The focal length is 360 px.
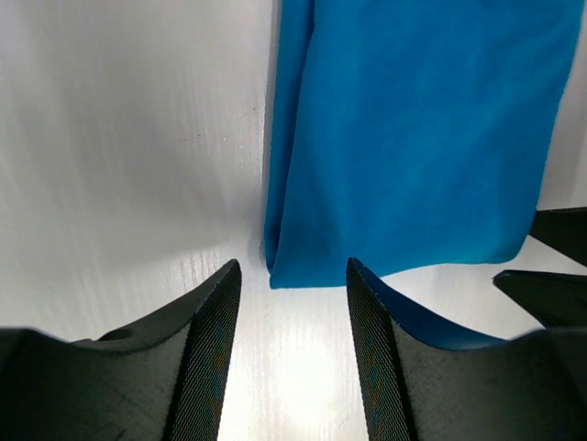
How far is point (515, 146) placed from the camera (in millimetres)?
190

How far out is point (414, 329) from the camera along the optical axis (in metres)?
0.078

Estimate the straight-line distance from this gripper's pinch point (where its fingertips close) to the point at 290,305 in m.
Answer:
0.048

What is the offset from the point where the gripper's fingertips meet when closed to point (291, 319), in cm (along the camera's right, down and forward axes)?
(-0.1, 3.4, 4.4)

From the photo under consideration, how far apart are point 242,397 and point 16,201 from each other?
0.481 feet

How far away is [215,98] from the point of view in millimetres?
140

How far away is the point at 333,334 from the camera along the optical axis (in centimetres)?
20.9

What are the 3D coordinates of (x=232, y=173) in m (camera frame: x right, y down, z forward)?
(-0.027, -0.021, 0.153)

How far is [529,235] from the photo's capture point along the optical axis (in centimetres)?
23.3

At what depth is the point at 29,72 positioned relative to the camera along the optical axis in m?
0.117

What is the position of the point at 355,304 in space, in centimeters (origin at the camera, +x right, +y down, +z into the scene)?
(2.1, 3.0, 13.1)

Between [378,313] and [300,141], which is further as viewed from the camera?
[300,141]

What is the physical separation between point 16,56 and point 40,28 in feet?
0.039

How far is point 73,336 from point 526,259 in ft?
0.908

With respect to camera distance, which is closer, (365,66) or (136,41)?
(136,41)

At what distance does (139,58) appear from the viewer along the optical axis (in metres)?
0.127

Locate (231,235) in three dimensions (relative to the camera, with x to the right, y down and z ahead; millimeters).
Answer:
(-30, 6, 163)

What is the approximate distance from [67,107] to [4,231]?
52 millimetres

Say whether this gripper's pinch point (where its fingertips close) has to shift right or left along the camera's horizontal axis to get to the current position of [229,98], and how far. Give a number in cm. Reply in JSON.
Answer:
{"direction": "left", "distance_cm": 2.5}

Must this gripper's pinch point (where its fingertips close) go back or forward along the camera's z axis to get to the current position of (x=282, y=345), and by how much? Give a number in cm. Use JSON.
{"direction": "forward", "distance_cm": 4.9}

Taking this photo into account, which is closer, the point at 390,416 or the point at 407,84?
the point at 390,416

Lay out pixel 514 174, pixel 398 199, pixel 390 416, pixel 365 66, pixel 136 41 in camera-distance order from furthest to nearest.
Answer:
pixel 514 174
pixel 398 199
pixel 365 66
pixel 136 41
pixel 390 416

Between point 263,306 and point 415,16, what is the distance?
148 millimetres

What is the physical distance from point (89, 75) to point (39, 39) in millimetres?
16

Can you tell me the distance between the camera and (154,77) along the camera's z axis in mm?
130

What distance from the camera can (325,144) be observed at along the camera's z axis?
5.97 inches

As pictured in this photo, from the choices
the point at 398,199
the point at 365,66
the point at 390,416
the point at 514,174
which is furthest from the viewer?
the point at 514,174
